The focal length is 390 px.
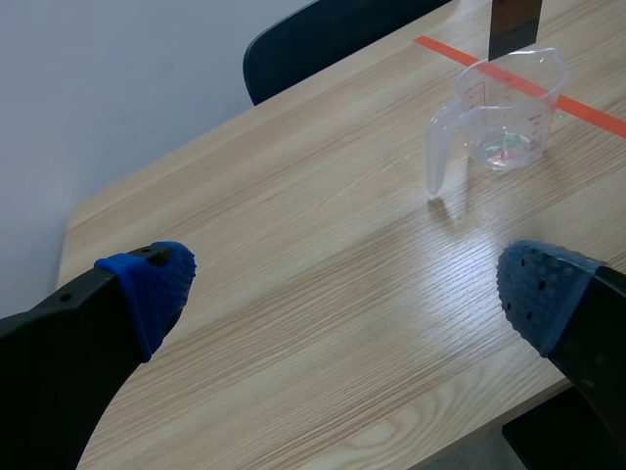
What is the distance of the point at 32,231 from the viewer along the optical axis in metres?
0.58

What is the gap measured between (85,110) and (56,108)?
0.159ft

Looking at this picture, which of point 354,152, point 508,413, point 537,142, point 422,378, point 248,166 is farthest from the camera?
point 248,166

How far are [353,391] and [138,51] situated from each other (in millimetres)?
661

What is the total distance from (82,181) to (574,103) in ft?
2.41

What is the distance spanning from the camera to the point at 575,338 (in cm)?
8.5

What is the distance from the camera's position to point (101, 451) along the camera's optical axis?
33.8 cm

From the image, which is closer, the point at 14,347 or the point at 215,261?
the point at 14,347

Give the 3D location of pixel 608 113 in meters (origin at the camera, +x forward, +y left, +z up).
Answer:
(0.395, -0.304, 0.135)

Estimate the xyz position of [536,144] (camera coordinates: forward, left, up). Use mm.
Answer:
(367, -212, 95)

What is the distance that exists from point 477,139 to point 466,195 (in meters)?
0.06

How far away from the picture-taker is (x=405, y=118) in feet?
1.66

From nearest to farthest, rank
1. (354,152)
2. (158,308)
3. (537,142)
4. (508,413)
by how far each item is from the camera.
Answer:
(158,308), (508,413), (537,142), (354,152)

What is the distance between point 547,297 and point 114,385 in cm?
10.2

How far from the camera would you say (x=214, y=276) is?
43.3 centimetres

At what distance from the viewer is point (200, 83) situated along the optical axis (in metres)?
0.72

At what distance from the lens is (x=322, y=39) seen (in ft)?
2.25

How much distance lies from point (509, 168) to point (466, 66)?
228mm

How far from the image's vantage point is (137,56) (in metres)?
0.66

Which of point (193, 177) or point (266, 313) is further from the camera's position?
point (193, 177)

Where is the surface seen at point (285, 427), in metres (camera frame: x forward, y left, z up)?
(0.301, 0.025, -0.145)

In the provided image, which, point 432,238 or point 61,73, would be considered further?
point 61,73

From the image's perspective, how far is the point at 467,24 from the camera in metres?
0.61
